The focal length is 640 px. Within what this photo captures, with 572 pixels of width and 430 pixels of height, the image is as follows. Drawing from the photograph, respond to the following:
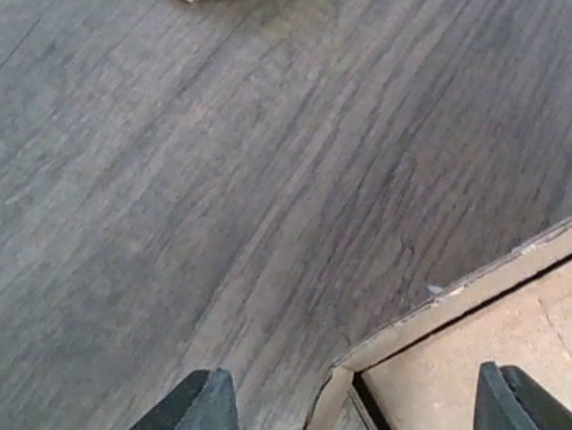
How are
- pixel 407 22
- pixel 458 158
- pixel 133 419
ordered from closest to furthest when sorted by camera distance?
1. pixel 133 419
2. pixel 458 158
3. pixel 407 22

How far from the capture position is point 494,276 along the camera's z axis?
11.9 cm

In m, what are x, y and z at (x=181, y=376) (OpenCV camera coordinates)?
(-0.039, 0.061, 0.253)

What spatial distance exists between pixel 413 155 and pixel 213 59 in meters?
0.10

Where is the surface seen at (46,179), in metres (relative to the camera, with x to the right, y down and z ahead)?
(-0.100, -0.015, 0.280)

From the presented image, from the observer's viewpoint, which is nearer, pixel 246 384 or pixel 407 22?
pixel 246 384

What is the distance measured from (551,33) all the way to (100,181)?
216 mm

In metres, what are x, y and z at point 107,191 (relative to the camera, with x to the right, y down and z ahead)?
(-0.074, -0.010, 0.277)

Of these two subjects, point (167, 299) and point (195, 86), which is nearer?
point (167, 299)

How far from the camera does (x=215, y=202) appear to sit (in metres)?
0.27

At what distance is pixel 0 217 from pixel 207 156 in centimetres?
8.7

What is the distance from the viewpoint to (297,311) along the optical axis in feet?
0.85

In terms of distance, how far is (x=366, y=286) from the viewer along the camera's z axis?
25.9 centimetres

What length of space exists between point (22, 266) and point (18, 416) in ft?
0.19

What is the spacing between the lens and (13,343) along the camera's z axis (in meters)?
0.26

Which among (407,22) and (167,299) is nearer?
(167,299)

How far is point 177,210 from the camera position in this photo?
273 millimetres

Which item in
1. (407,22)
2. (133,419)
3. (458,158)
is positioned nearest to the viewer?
(133,419)

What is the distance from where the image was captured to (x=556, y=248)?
117 mm

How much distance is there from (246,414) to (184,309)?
47 millimetres

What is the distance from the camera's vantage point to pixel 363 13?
0.30m

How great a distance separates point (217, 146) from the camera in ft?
0.92

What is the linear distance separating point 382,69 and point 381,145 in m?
0.04
